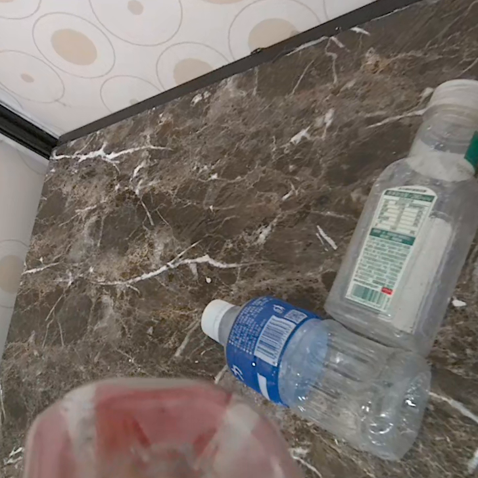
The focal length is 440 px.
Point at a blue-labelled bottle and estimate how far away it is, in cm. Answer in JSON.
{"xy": [354, 383], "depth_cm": 25.6}
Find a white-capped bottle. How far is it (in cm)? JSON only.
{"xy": [393, 287], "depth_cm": 25.7}
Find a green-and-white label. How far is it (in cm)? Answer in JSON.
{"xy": [406, 202], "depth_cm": 26.7}
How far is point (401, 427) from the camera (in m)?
0.255
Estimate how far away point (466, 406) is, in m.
0.268
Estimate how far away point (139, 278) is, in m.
0.494
